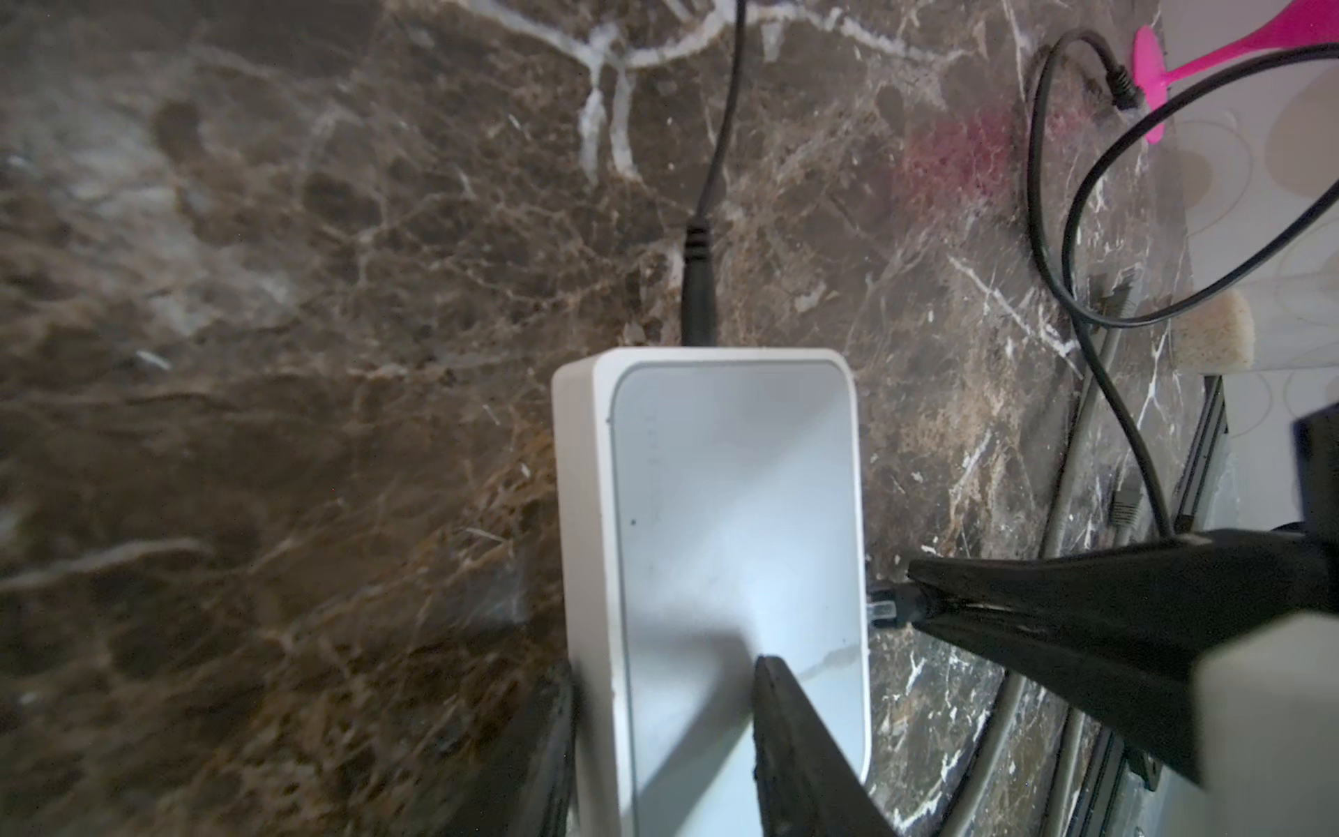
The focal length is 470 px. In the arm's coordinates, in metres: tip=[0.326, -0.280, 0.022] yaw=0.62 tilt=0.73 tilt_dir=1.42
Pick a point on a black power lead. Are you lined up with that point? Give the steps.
Black power lead: at (703, 276)
Where the gripper would land if lowered vertically: (658, 690)
Error right in the image ≈ 0.018 m
Error up in the image ≈ 0.083 m
Image right, in the arm's axes = (cos(yaw), sin(yaw)) = (cos(0.62), sin(0.62)) = (0.814, 0.581)
Image up, in the arm's axes = (-sin(yaw), cos(yaw)) = (-0.581, 0.814)
Move = error right × image right + error up × image up = 0.018 × (0.814, 0.581) + 0.083 × (-0.581, 0.814) = (-0.034, 0.078) m
Target = tip + move = (0.326, -0.280) + (-0.034, 0.078) = (0.292, -0.202) m
Length of the move = √((-0.034)² + 0.078²) = 0.085 m
Lined up (within 0.02 m)? 0.085 ≥ 0.02, so no
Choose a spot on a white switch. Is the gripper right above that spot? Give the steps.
White switch: at (724, 543)
Where the gripper would land if lowered vertically: (658, 690)
Error right in the image ≈ 0.009 m
Error up in the image ≈ 0.028 m
Image right, in the arm's axes = (cos(yaw), sin(yaw)) = (cos(0.62), sin(0.62)) = (0.814, 0.581)
Image up, in the arm's axes = (-sin(yaw), cos(yaw)) = (-0.581, 0.814)
Move = error right × image right + error up × image up = 0.009 × (0.814, 0.581) + 0.028 × (-0.581, 0.814) = (-0.009, 0.028) m
Target = tip + move = (0.326, -0.280) + (-0.009, 0.028) = (0.317, -0.252) m
Length of the move = √((-0.009)² + 0.028²) = 0.029 m
Lined up (within 0.02 m)? 0.029 ≥ 0.02, so no
